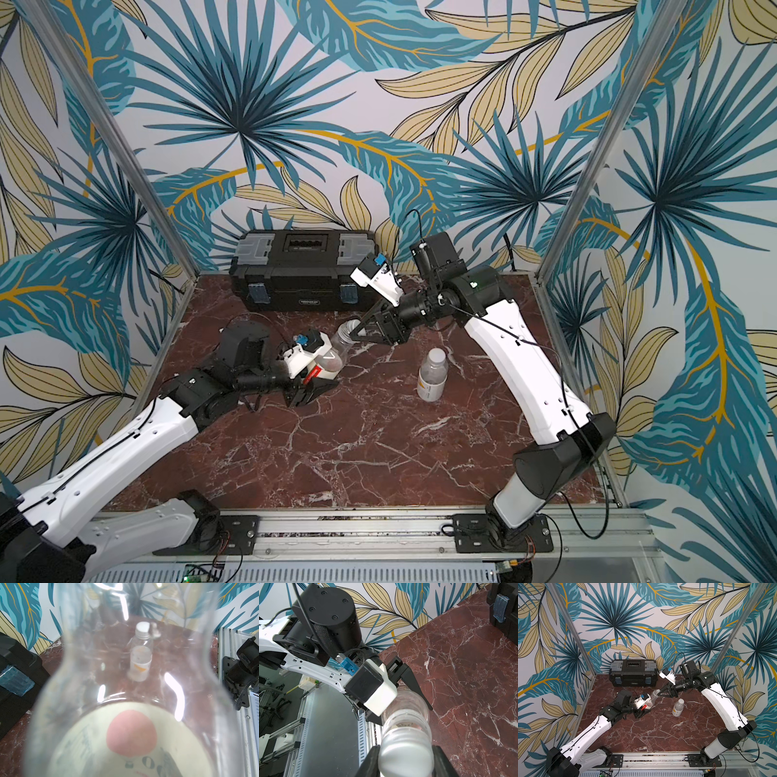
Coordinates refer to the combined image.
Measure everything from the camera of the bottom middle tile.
Operator: How far must the fingertips go to be at the white cap at x=405, y=756 in cm? A rough figure will do. Just the number.
Robot: 2
